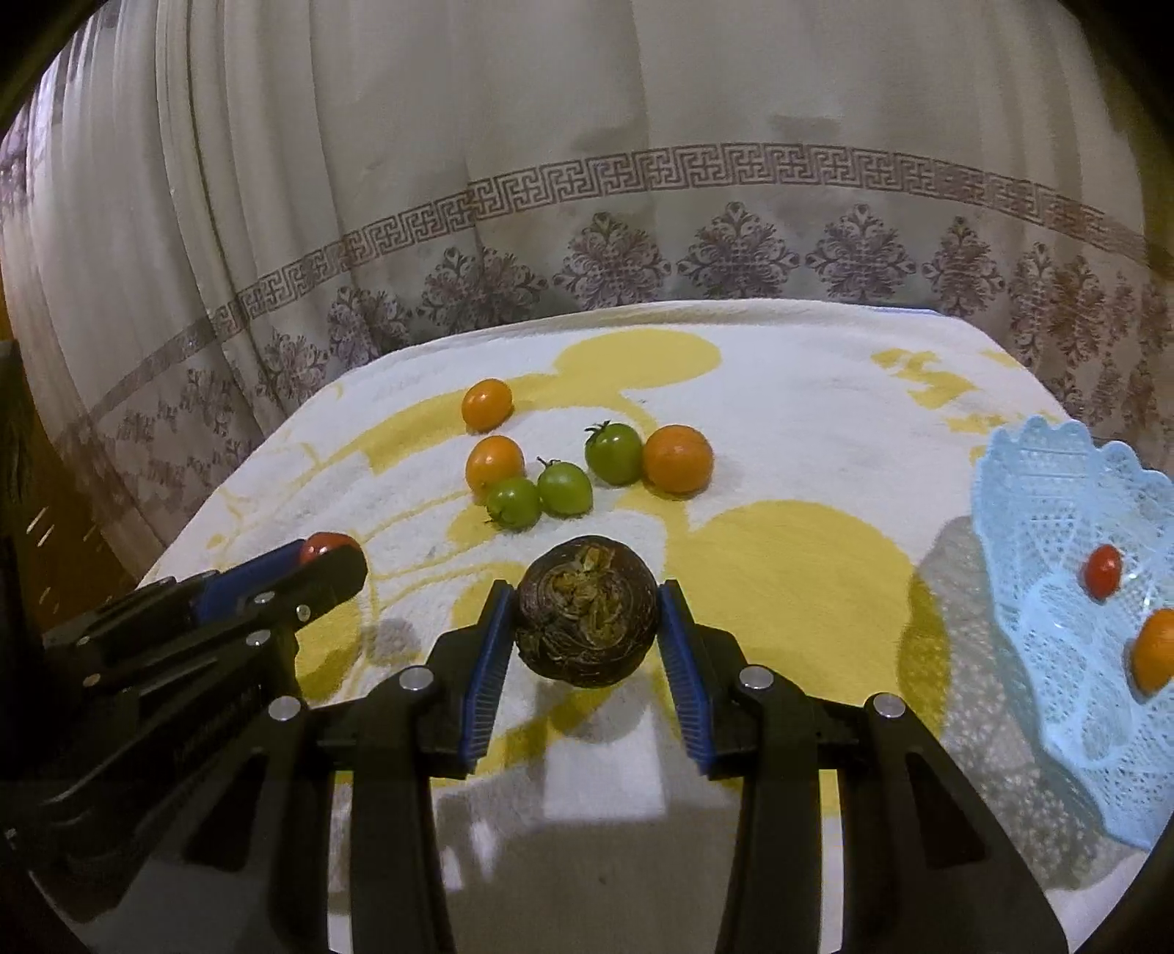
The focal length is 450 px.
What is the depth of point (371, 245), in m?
0.496
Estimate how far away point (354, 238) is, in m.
0.485
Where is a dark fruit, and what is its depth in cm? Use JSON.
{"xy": [585, 630], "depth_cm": 10.3}
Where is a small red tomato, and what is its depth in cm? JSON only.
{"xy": [323, 541], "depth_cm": 15.2}
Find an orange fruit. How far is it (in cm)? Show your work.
Position in the image: (679, 455)
Opposite edges: (643, 459), (713, 459)
Apparent span = 713 - 643 = 70 px
Real span ≈ 3.8 cm
Depth = focal length * real span / apparent span = 450 * 3.8 / 70 = 24.4 cm
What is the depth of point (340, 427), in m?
0.396
